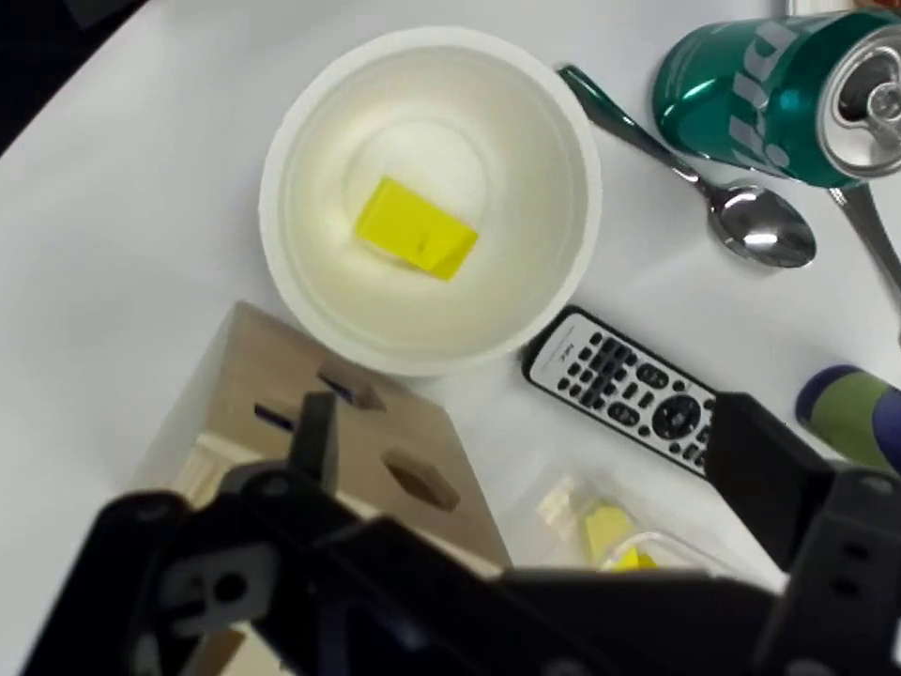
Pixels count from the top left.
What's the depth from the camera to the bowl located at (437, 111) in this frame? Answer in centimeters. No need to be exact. Approximately 35 centimeters.
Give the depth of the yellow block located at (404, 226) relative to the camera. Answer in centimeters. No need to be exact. Approximately 36 centimeters.
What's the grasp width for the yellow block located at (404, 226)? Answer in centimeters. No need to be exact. Approximately 3 centimeters.
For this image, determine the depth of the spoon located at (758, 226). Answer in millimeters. Approximately 389 millimeters.
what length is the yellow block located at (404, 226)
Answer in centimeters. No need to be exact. Approximately 6 centimeters.
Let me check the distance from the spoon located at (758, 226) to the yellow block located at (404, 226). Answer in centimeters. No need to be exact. Approximately 20 centimeters.
